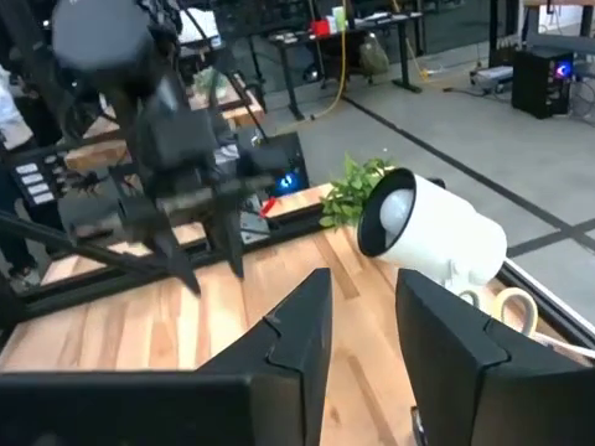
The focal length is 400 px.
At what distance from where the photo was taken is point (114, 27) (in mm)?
285

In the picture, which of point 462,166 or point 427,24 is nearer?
point 462,166

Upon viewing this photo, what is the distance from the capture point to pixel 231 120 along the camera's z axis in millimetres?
1649

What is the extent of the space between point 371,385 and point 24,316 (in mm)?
594

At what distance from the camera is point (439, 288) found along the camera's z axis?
0.295 ft

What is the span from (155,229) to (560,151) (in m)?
2.99

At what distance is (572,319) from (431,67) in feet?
16.51

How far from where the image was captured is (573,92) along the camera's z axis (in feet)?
10.14

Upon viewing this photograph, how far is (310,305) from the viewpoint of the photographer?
81 millimetres

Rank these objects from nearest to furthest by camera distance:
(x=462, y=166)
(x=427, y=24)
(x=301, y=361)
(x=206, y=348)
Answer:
1. (x=301, y=361)
2. (x=206, y=348)
3. (x=462, y=166)
4. (x=427, y=24)

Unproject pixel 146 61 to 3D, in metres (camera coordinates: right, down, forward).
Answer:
(-0.109, -0.118, 0.303)

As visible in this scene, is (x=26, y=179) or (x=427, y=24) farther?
(x=427, y=24)

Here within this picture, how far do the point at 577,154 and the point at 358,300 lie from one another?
8.774 ft

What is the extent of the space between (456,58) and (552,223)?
3.62 m

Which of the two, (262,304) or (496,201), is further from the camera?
(496,201)

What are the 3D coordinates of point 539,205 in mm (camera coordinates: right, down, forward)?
(1343, -99, 2110)

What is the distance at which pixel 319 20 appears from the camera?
4002 mm

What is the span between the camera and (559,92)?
117.47 inches

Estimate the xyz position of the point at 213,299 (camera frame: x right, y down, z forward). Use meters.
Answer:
(-0.130, 0.120, 0.650)

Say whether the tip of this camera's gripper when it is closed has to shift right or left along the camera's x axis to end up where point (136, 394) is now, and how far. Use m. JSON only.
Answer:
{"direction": "left", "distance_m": 0.034}

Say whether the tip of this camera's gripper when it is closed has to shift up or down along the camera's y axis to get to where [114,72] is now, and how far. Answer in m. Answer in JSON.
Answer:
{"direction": "up", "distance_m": 0.122}

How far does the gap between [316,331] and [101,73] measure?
0.925ft

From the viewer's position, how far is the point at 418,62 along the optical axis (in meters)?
4.98

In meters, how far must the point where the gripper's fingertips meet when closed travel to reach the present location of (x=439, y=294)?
0.02

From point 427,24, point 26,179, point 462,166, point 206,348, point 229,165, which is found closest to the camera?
point 229,165

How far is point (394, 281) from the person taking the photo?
1.937 ft

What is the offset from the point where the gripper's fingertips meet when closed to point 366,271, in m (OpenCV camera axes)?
(0.088, 0.059, 0.517)
